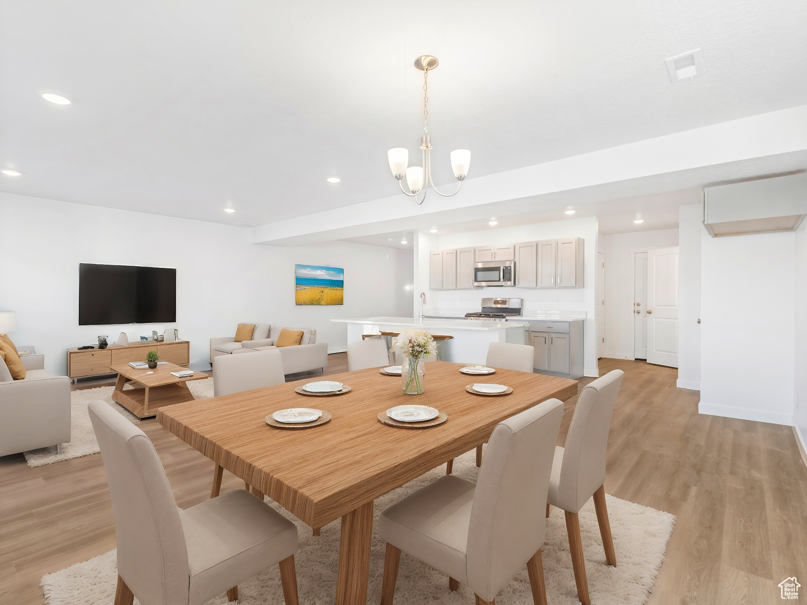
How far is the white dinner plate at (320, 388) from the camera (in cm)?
209.8
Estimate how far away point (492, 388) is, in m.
2.072
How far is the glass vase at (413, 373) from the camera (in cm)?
200.2
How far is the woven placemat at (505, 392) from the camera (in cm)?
203.7
